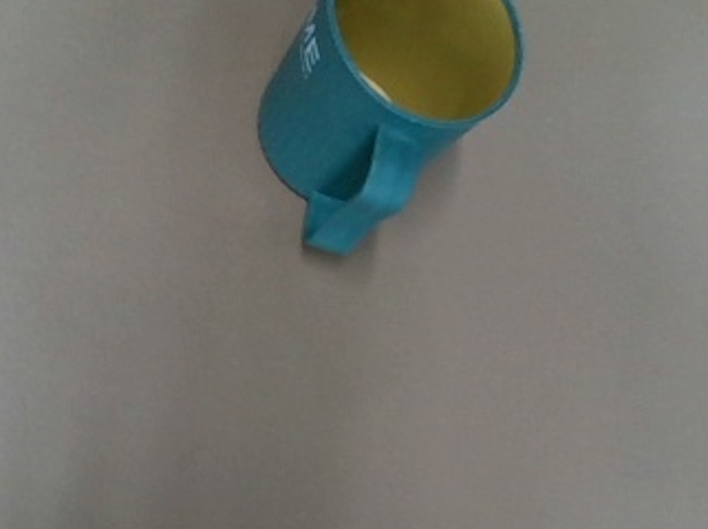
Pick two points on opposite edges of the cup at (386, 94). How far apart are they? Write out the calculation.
Physical size ≈ 6.8 cm
Endpoints: (307, 17), (443, 149)
Size in pixels = √((443 - 307)² + (149 - 17)²) = 190 px
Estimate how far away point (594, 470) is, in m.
0.394
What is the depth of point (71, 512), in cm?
31.2
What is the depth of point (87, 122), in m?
0.351
